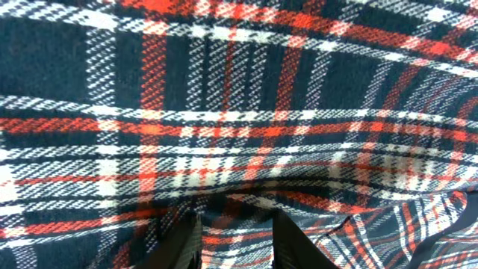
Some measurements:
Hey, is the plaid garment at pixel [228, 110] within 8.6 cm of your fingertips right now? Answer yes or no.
yes
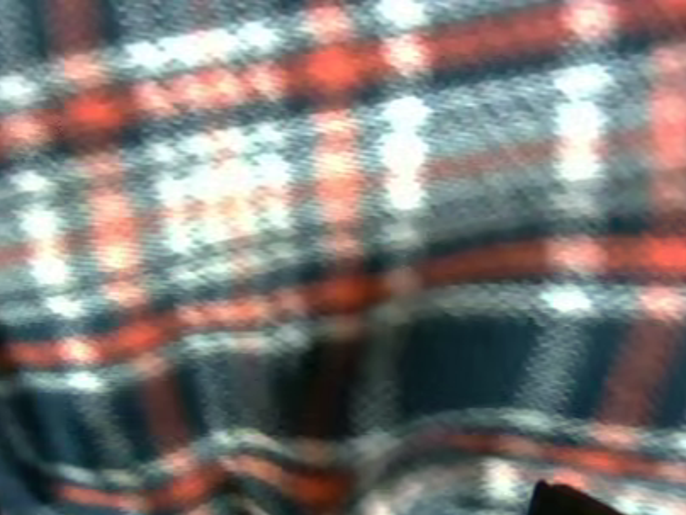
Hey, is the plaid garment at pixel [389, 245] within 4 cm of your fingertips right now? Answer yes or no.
no
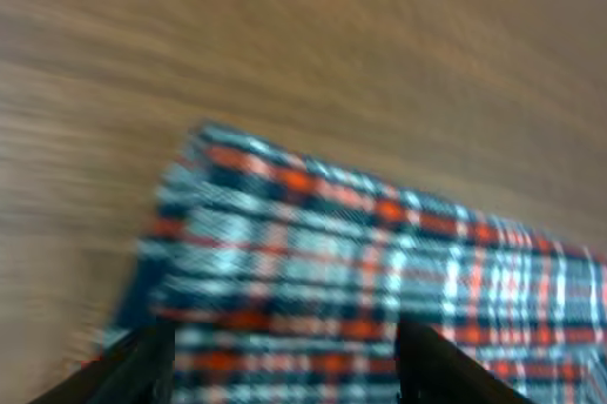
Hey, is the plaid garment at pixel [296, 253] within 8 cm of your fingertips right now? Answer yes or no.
yes
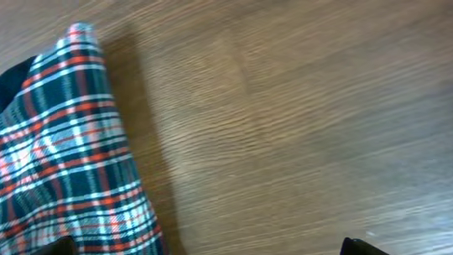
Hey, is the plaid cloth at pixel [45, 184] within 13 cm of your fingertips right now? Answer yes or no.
no
